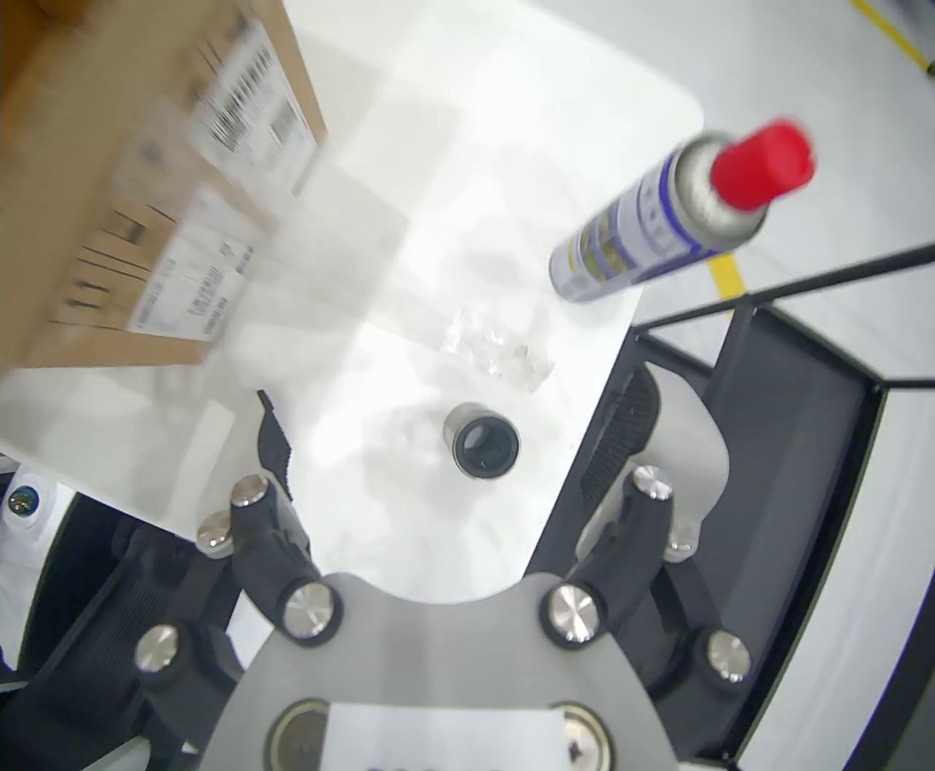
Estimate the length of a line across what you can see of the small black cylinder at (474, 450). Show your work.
Real size ≈ 4.9 cm
Edges: (463, 473), (494, 411)
Size in pixels = √((494 - 463)² + (473 - 411)²) = 69 px
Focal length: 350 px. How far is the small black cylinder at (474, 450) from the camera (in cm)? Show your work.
Depth = focal length × real size / size in pixels = 350 × 4.9 / 69 = 24.9 cm
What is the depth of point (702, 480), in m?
0.079
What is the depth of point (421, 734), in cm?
4.4
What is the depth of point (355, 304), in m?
0.310
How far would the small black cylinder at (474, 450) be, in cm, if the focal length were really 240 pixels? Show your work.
Depth = focal length × real size / size in pixels = 240 × 4.9 / 69 = 17.0 cm
